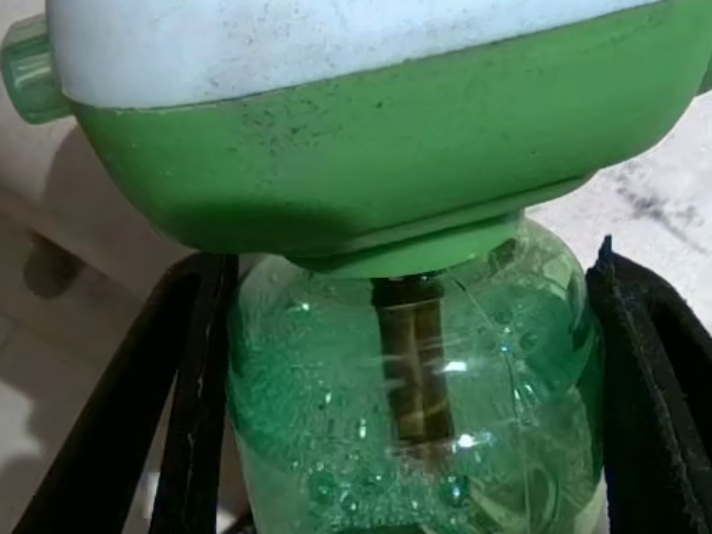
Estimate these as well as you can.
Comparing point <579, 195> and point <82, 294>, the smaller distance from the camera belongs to point <579, 195>.
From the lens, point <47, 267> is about 92 cm away.
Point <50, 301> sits 91 cm from the camera.
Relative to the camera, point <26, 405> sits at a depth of 89 cm.
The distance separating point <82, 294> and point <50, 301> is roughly 3 cm.
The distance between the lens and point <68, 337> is 91 cm.
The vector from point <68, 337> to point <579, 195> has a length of 79 cm.
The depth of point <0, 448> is 88 cm.
